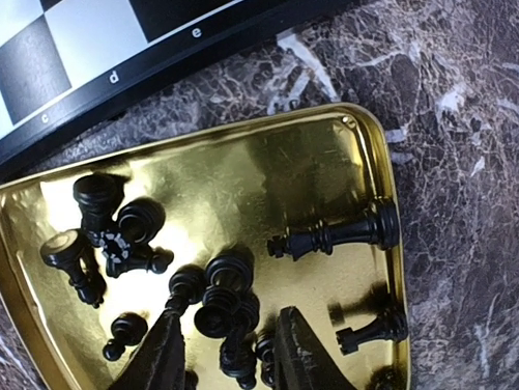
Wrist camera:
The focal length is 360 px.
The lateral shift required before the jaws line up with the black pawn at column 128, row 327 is 4.4 centimeters to the left.
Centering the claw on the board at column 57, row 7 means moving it 6.3 centimeters to the left and 8.3 centimeters up.
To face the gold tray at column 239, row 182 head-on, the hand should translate 0.3 centimeters to the right and 1.9 centimeters up.
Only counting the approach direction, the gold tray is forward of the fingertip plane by 4.9 centimeters.
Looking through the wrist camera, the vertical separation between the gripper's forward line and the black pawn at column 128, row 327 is 4.5 centimeters down.
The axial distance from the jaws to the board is 6.0 centimeters.
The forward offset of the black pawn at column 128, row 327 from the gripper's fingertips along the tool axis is 2.8 centimeters.
